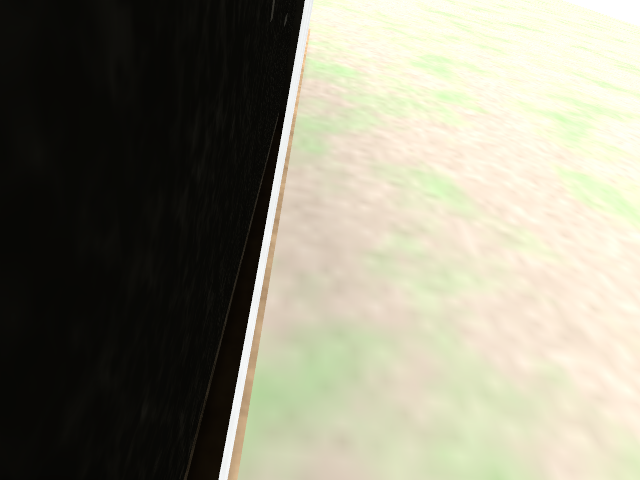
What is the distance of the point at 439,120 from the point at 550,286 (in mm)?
3421

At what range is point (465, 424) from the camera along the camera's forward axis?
2.219 m

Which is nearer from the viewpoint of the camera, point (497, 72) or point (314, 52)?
point (314, 52)

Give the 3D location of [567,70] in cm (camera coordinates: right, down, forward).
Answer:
(703.0, -481.5, 1208.2)

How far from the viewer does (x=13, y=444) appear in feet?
0.780

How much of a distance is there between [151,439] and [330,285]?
224.0 cm

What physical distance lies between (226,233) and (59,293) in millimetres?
902

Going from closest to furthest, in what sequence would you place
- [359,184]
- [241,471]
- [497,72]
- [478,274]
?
1. [241,471]
2. [478,274]
3. [359,184]
4. [497,72]

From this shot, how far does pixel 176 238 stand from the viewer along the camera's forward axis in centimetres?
55.4

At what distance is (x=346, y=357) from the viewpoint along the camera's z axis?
7.873ft

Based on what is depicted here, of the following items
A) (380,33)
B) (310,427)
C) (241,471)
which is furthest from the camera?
(380,33)

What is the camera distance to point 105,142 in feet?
0.940

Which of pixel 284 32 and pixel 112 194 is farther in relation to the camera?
pixel 284 32

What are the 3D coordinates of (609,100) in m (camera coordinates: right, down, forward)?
(6.748, -3.252, 9.914)

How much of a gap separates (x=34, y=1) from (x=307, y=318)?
245.2 cm

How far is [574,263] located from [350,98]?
3.660 meters

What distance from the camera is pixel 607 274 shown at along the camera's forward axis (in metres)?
3.714

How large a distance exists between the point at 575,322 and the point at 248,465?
2.529 m

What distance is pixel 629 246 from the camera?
13.870ft

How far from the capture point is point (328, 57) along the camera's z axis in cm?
757.8

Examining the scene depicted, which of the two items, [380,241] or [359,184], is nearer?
[380,241]

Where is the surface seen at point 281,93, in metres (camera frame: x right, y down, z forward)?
(-0.305, -1.161, 3.370)

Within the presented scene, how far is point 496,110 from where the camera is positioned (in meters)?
7.158
